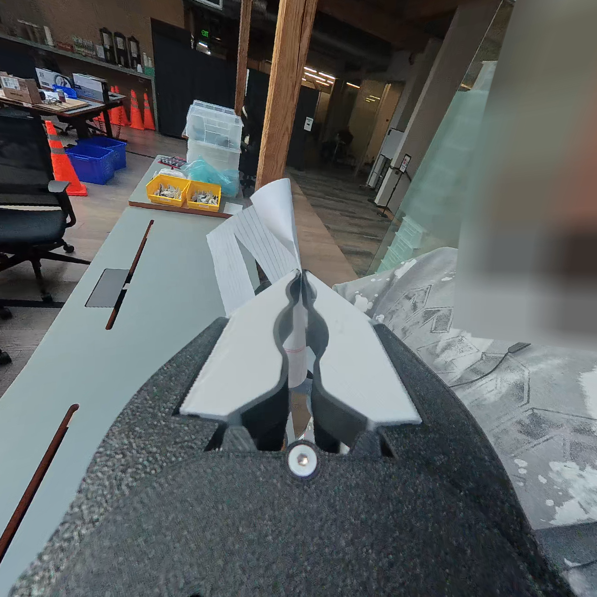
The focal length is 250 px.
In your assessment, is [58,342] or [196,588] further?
[58,342]

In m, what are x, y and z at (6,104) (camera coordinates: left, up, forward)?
(3.202, 2.122, 2.745)

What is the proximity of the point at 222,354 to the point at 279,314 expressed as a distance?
2.8cm

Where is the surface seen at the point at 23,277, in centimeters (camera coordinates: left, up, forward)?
(204.5, 15.9, 186.5)

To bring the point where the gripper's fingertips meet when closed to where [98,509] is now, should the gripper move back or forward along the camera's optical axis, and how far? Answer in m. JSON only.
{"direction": "back", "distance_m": 0.105}

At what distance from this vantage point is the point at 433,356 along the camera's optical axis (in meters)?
0.355

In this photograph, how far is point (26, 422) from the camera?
61.4 centimetres

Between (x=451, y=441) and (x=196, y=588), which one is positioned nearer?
(x=196, y=588)

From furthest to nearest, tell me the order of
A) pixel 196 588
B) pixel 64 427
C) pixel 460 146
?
pixel 460 146 > pixel 64 427 > pixel 196 588

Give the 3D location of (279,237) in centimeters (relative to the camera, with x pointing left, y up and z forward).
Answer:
(1.1, 3.5, 14.3)

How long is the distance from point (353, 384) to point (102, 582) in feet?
0.195

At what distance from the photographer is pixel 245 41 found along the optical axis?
4736 mm

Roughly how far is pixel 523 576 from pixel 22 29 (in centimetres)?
908.7

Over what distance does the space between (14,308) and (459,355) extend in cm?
248.6

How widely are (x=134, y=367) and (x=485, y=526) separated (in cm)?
94.6

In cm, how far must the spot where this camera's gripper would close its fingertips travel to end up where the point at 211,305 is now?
101.7

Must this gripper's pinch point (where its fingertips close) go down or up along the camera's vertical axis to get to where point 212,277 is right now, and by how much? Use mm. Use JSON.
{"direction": "up", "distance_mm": 90}

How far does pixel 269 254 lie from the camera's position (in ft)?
0.501

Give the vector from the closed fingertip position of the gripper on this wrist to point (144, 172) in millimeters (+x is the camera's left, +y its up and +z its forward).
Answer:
(2497, 2033, 3914)

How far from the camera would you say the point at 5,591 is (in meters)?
0.429

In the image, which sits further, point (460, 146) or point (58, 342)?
point (460, 146)

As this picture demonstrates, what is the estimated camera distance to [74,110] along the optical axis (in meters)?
3.069

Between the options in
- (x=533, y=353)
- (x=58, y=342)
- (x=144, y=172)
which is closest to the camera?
(x=533, y=353)

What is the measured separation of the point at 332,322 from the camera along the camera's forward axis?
96 mm

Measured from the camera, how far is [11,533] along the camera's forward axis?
1.569 ft

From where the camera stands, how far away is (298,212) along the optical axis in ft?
14.187
